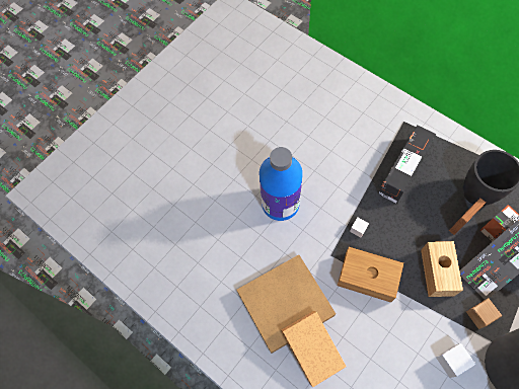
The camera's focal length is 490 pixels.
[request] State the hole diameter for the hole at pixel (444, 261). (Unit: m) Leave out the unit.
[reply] 0.019
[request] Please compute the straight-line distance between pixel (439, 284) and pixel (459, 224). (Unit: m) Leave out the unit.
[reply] 0.100
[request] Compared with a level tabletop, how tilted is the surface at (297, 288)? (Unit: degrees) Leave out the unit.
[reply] 0
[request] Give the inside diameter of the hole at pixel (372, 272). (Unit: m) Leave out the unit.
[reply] 0.018
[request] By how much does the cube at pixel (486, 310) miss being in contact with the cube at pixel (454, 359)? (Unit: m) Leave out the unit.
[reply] 0.045
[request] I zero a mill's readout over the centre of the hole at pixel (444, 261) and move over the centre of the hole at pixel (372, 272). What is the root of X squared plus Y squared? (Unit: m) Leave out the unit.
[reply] 0.105
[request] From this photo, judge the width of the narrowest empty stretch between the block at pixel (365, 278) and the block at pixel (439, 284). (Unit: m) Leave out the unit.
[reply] 0.038
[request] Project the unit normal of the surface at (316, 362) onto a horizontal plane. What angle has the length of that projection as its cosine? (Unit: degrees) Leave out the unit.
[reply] 73
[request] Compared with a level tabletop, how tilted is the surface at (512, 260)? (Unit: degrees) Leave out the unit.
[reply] 35
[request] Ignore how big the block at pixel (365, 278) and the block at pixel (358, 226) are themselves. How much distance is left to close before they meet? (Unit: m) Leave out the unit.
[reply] 0.031
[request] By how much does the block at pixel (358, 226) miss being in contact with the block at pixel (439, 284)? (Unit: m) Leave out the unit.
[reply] 0.088
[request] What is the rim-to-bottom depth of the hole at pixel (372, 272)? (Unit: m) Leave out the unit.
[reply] 0.006
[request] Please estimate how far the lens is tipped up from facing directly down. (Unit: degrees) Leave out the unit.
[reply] 24
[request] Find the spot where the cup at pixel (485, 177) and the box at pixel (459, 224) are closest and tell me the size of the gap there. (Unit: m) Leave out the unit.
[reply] 0.007
